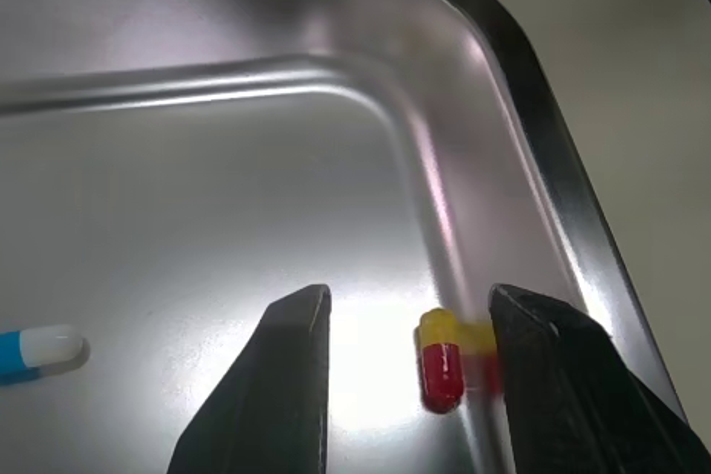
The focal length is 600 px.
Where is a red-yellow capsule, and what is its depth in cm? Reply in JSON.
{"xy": [441, 364], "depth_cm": 11.4}
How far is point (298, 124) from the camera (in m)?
0.14
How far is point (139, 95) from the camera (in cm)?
14.3
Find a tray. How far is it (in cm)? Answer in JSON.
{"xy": [138, 138], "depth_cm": 13.9}
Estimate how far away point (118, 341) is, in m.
0.12
